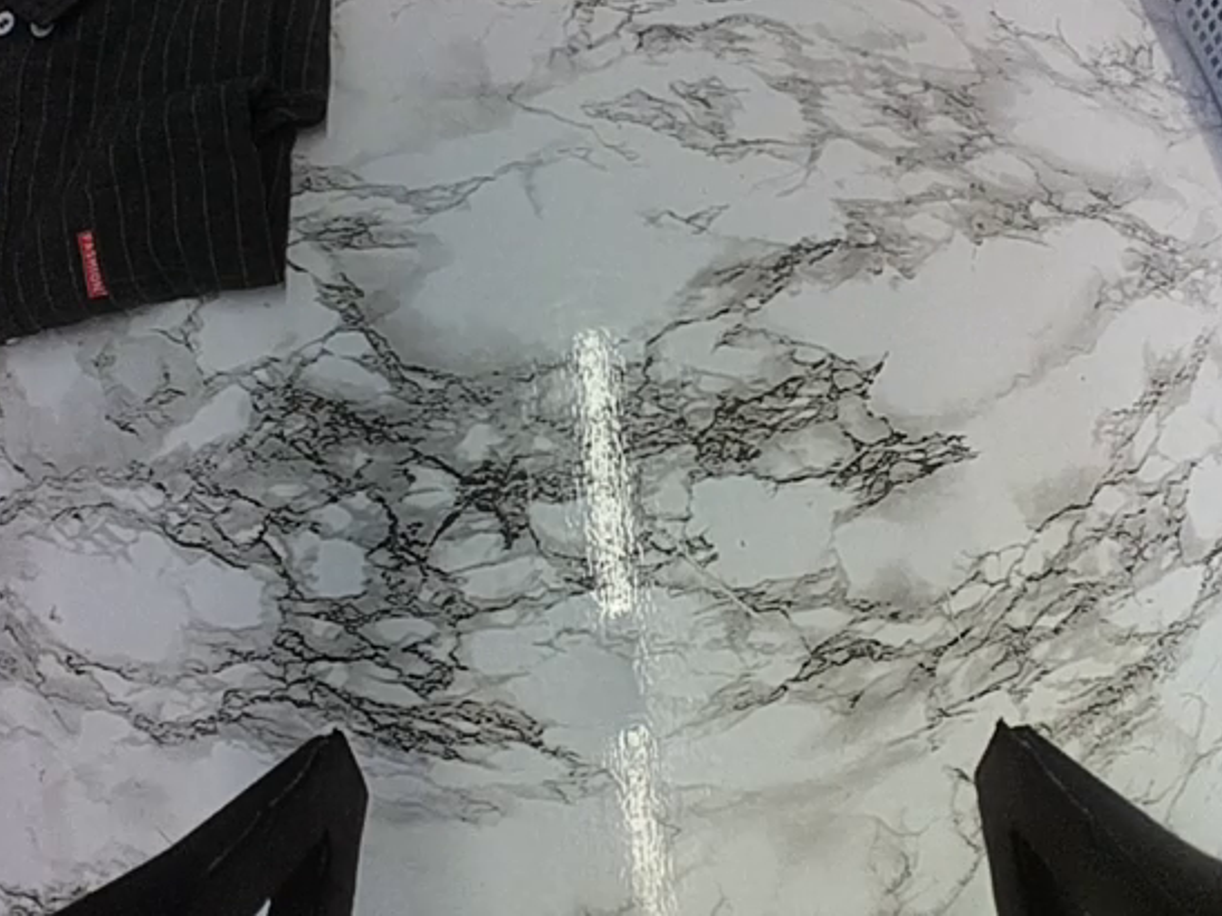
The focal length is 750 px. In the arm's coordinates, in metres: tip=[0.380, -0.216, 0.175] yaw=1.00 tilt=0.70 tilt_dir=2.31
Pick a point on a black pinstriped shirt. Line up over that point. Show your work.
Black pinstriped shirt: pixel (130, 27)
Spot straight below the gripper: (571, 659)
Error right in the image: about -0.203 m
Error up in the image: about 0.243 m
Image right, in the arm's axes = (cos(yaw), sin(yaw)) = (cos(1.00), sin(1.00)) = (0.540, 0.841)
Image up, in the arm's axes = (-sin(yaw), cos(yaw)) = (-0.841, 0.540)
Move = error right * image right + error up * image up = -0.203 * (0.540, 0.841) + 0.243 * (-0.841, 0.540) = (-0.314, -0.040) m
New position = tip + move = (0.380, -0.216) + (-0.314, -0.040) = (0.066, -0.256) m
Distance to move = sqrt((-0.314)^2 + (-0.040)^2) = 0.317 m
Lined up already (within 0.02 m)? 0.317 >= 0.02, so no
